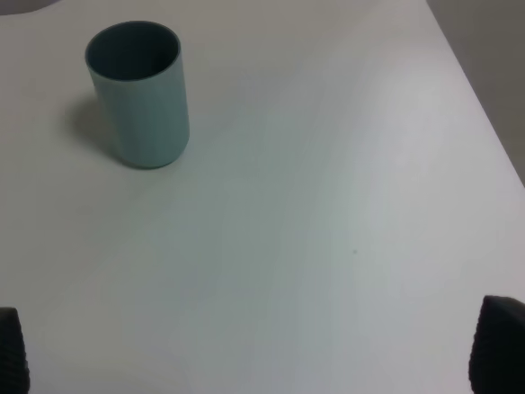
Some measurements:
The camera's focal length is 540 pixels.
vertical offset, wrist-cam image, gripper line to the teal cup at 134,58
Use cm. Up 2.7 centimeters.
Is the teal cup at 134,58 left or right of the gripper, and by how much (cm)? Left 8.3 centimeters.
Along the approach axis, how far is the teal cup at 134,58 ahead of the jaws (cm)? 34.7 centimeters.
